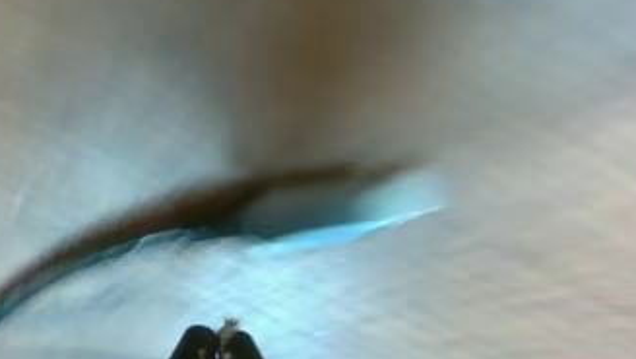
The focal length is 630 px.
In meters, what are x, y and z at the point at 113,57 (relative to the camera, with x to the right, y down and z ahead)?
(-0.036, -0.021, 0.105)

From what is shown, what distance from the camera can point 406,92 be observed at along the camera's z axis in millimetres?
108

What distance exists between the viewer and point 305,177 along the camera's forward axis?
0.12 m

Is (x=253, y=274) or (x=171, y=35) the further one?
(x=253, y=274)

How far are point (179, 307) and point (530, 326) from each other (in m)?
0.07

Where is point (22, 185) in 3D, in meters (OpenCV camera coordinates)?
(-0.057, 0.001, 0.116)

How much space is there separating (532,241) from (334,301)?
38mm

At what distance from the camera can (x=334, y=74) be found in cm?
10.7

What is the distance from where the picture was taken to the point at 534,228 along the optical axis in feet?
0.39

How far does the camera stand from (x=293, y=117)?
0.11 metres

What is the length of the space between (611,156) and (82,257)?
0.10 m

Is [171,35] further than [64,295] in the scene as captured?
No

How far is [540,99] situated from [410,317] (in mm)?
48

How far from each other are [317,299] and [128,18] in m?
0.06

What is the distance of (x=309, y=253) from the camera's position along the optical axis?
12.2 cm

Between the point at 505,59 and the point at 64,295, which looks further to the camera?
the point at 64,295

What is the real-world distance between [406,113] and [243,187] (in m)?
0.03

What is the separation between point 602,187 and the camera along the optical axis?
0.12m

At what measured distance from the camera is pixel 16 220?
0.12 metres

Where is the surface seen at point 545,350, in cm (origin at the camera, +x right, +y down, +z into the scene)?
(4.3, 3.2, 13.1)

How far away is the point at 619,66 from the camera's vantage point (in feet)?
0.35
